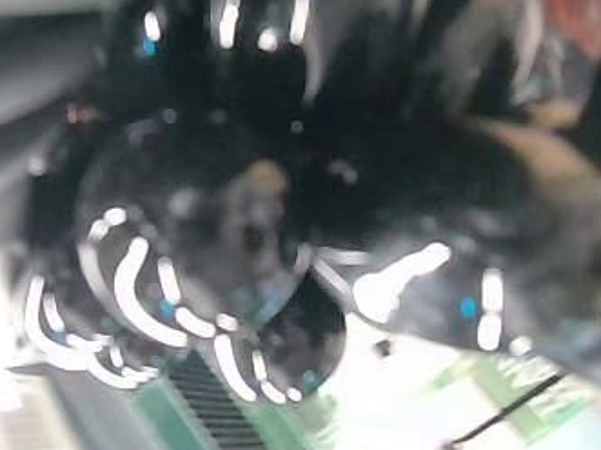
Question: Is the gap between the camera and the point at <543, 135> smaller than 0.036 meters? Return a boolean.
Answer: False

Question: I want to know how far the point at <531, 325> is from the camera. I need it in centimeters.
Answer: Maybe 6.5 centimeters.

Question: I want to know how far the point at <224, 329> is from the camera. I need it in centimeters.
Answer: Roughly 7.1 centimeters from the viewpoint.

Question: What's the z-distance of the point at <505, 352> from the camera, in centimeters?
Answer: 6.9 centimeters.

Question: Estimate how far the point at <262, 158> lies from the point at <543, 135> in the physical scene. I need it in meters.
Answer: Around 0.031 meters, point to point.

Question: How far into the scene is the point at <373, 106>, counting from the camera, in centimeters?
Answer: Its depth is about 7.7 centimeters.

